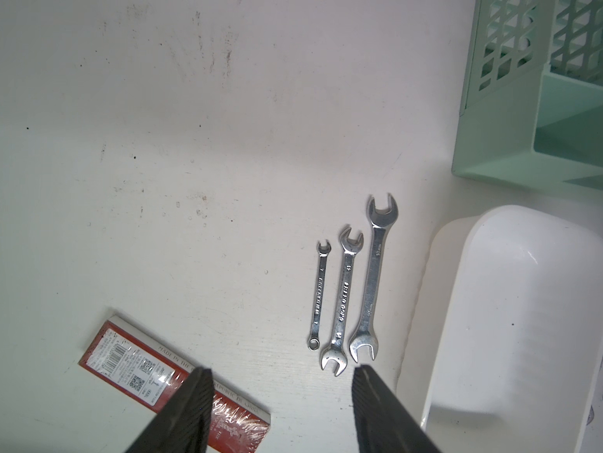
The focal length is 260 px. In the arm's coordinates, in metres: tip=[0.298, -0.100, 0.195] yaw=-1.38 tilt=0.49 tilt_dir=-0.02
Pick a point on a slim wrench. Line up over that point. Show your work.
Slim wrench: pixel (313, 344)
Where the gripper would land: (267, 282)
Error right in the image ≈ 0.051 m
Error up in the image ≈ -0.065 m
Image right, in the arm's axes = (cos(yaw), sin(yaw)) = (cos(-1.38), sin(-1.38)) = (0.190, -0.982)
Image up, in the arm's axes = (-sin(yaw), cos(yaw)) = (0.982, 0.190)
Move = error right × image right + error up × image up = 0.051 × (0.190, -0.982) + (-0.065) × (0.982, 0.190) = (-0.054, -0.062) m
Goal = tip + move = (0.298, -0.100) + (-0.054, -0.062) = (0.244, -0.162) m
Distance to move = √((-0.054)² + (-0.062)²) = 0.082 m
Lined up already (within 0.02 m)? 0.082 ≥ 0.02, so no
